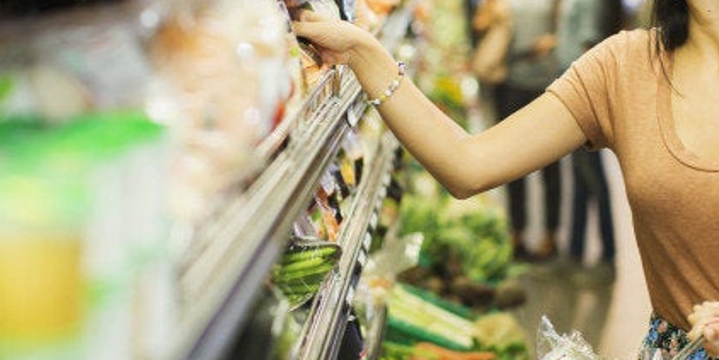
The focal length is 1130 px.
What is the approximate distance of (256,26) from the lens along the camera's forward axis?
4.58 ft

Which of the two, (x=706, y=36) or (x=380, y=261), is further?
(x=380, y=261)

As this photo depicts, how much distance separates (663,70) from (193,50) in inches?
53.8

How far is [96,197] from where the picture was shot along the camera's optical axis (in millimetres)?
791

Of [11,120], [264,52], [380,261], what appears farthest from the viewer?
[380,261]

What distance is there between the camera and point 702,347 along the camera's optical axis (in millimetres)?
2228

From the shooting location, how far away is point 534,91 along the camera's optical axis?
640 cm

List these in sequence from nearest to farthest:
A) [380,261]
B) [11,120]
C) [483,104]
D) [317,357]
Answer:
[11,120] → [317,357] → [380,261] → [483,104]

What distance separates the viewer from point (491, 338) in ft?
13.5

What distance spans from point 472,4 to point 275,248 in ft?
37.1

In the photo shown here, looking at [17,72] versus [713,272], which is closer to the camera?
[17,72]

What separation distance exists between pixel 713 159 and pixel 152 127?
1523mm

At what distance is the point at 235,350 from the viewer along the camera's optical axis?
56.0 inches

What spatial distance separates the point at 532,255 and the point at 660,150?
14.1 ft

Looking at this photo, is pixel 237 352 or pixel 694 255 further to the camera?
pixel 694 255

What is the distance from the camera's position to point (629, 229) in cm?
722

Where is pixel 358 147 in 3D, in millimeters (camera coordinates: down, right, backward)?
(-90, -2, -3126)

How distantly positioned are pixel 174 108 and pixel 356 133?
215 centimetres

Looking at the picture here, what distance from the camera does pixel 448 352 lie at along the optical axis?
12.4 feet

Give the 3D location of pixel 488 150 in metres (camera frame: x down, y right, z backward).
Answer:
(-0.06, 0.27, -2.35)

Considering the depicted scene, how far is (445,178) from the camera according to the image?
2355mm

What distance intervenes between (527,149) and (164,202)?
5.02 feet

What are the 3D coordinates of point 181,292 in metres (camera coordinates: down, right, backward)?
(0.10, -0.16, -1.02)
